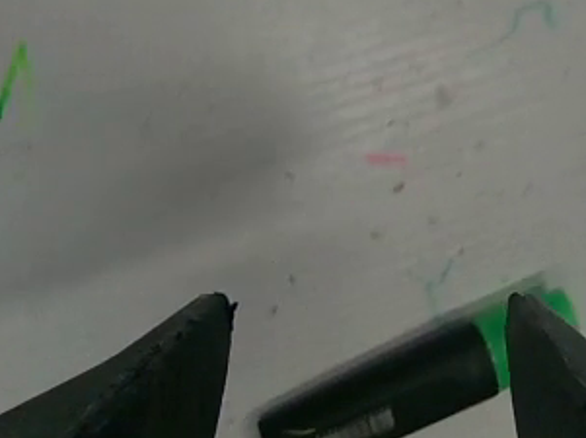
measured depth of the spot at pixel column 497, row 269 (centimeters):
24.2
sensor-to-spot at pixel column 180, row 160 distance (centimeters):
20.4
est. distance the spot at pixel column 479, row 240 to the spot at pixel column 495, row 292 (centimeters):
2.1
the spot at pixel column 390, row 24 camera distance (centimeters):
20.5
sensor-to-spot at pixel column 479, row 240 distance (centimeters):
23.7
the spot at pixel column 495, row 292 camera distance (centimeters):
24.5
